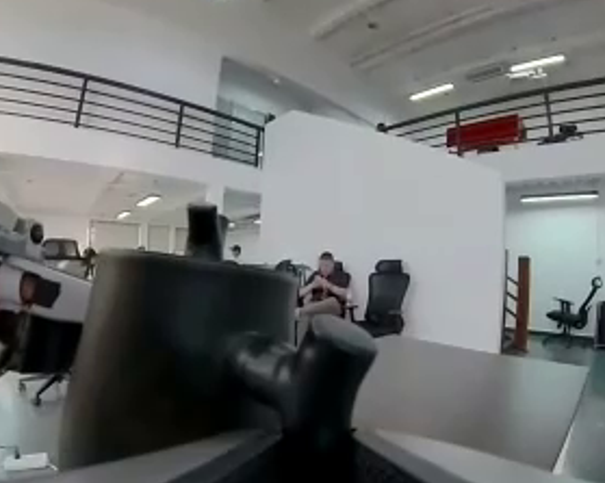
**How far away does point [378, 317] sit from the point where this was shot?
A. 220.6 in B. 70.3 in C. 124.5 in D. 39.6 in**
C. 124.5 in

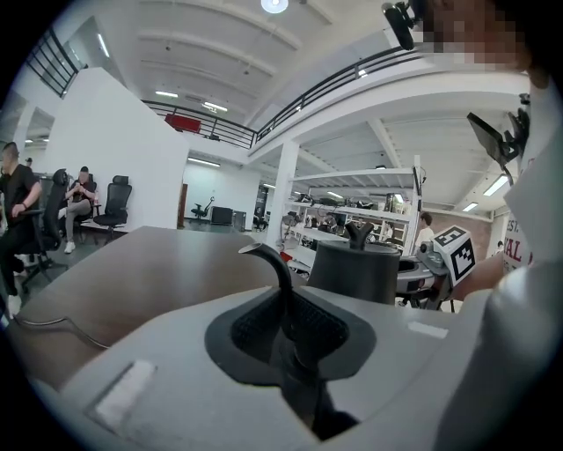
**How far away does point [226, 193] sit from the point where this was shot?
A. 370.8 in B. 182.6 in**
B. 182.6 in

